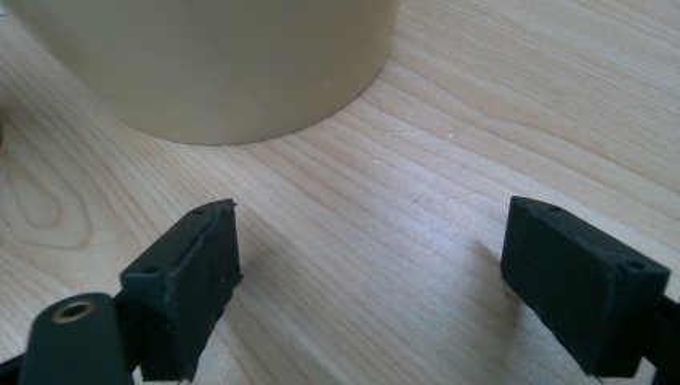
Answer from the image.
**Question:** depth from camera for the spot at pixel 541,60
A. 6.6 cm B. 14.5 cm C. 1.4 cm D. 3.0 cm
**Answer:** B. 14.5 cm

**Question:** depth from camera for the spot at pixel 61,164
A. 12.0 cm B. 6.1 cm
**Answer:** A. 12.0 cm

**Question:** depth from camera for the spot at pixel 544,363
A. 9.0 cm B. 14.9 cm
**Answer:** A. 9.0 cm

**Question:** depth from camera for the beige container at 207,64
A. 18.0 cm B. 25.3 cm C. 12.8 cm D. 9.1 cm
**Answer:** D. 9.1 cm

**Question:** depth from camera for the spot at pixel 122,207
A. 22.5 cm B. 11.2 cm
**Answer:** B. 11.2 cm

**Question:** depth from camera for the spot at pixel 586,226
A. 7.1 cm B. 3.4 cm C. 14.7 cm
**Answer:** A. 7.1 cm

